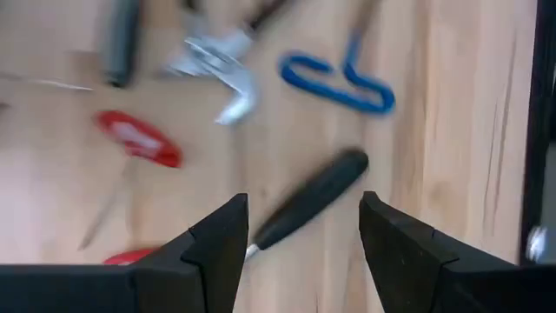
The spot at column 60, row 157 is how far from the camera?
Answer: approx. 24.3 centimeters
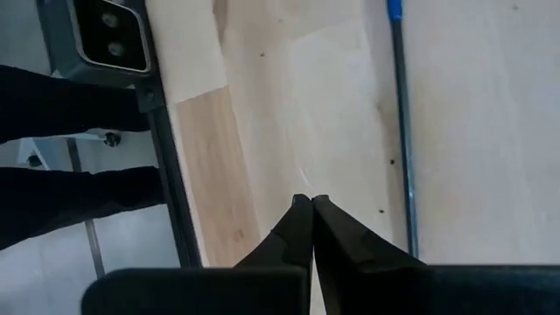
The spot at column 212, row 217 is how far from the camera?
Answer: approx. 19.5 centimeters
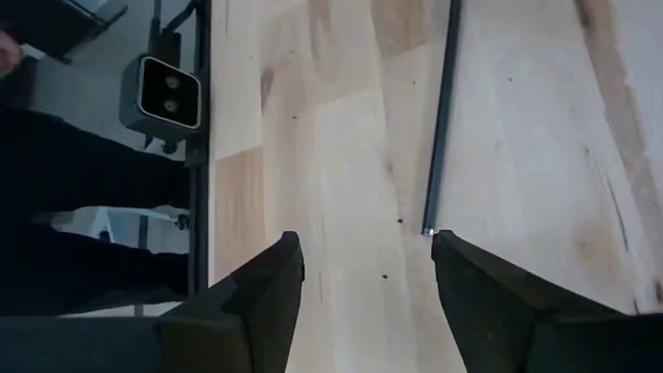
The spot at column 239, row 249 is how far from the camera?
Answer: approx. 21.7 centimeters
